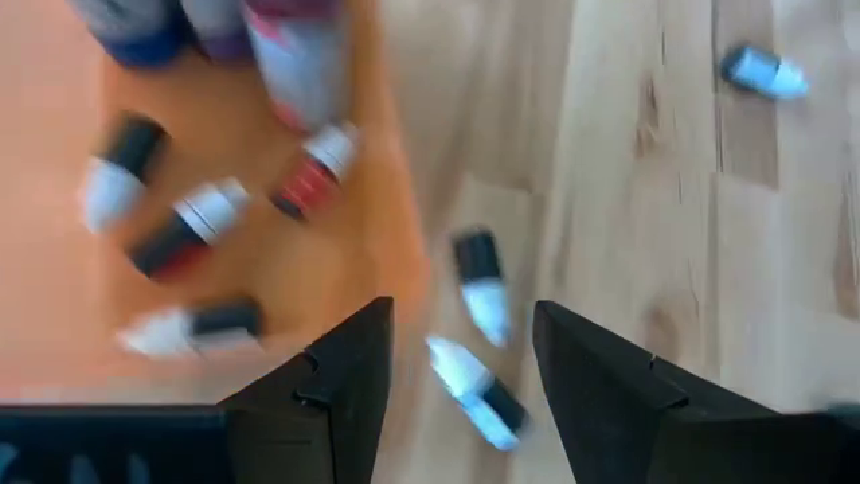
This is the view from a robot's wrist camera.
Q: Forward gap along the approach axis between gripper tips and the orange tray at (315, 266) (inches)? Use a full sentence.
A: To be level with the orange tray at (315, 266), the gripper must still advance 3.0 in.
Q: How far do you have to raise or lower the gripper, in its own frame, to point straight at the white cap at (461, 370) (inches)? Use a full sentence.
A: Viewed through the wrist-mounted camera, the white cap at (461, 370) is displaced vertically from the gripper's boresight by 2.0 in down.
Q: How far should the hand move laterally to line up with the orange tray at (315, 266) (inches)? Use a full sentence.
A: For the fingers to line up with the orange tray at (315, 266), the hand should shift 2.4 in to the left.
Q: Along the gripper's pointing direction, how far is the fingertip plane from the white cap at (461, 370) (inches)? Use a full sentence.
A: The axial distance from the jaws to the white cap at (461, 370) is 1.9 in.
